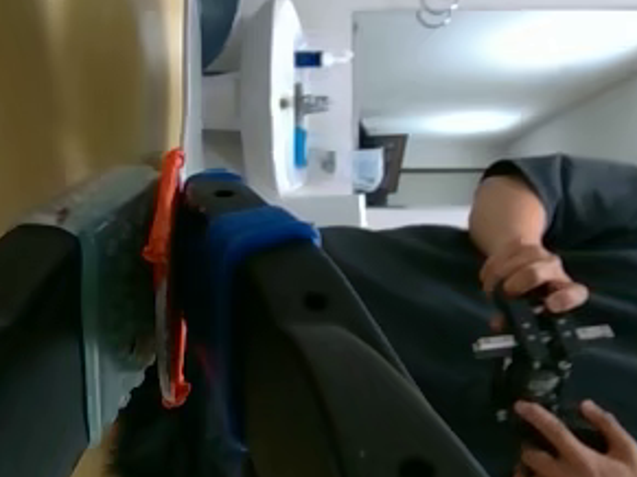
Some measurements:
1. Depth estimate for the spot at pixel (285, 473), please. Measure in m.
0.09 metres.
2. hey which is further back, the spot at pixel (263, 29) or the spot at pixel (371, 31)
The spot at pixel (371, 31) is the farther one.
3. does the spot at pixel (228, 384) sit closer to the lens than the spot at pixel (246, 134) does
yes
